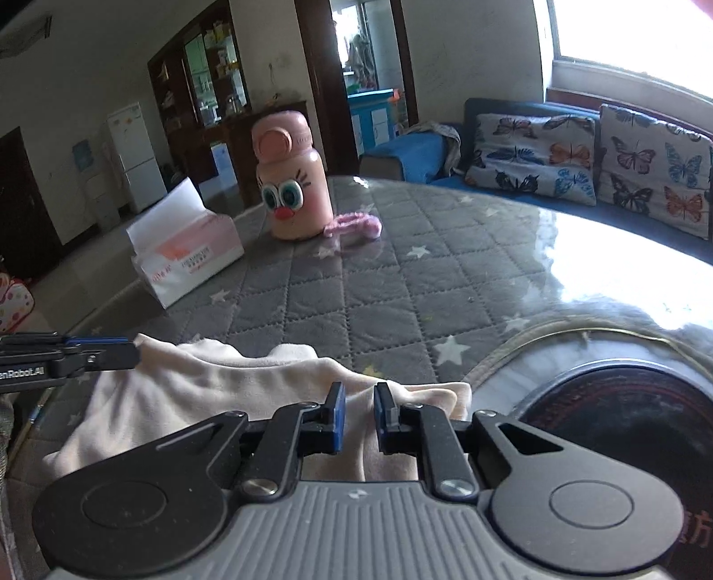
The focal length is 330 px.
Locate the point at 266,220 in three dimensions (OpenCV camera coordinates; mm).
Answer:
(-135, -106, 486)

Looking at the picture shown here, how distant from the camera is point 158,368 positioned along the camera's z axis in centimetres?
21.7

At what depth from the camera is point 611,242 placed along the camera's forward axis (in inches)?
12.19

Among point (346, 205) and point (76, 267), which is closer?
point (346, 205)

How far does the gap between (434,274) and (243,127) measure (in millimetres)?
2341

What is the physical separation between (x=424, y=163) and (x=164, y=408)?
55.15 inches

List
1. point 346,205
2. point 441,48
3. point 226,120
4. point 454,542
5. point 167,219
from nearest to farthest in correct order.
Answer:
point 454,542 → point 167,219 → point 346,205 → point 441,48 → point 226,120

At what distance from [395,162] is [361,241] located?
0.978 meters

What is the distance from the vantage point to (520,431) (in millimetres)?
74

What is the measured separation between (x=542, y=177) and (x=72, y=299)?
3.692m

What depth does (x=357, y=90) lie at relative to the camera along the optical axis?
3.306 meters

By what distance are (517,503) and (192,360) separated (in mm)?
223

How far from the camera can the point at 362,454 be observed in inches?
5.37

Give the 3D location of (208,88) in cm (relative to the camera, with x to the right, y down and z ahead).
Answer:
(-206.2, -285.8, 372.6)

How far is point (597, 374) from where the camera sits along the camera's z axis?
18.5cm

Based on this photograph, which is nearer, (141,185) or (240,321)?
(240,321)

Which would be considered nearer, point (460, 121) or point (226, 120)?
point (460, 121)

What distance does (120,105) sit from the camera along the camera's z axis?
3189mm

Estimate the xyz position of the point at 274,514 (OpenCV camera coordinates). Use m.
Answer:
(-0.014, 0.037, 0.046)

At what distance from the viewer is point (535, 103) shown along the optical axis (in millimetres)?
1334

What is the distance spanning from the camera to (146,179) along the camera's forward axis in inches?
143.07

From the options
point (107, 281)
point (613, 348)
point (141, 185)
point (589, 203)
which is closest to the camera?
point (613, 348)

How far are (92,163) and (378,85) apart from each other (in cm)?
385.8
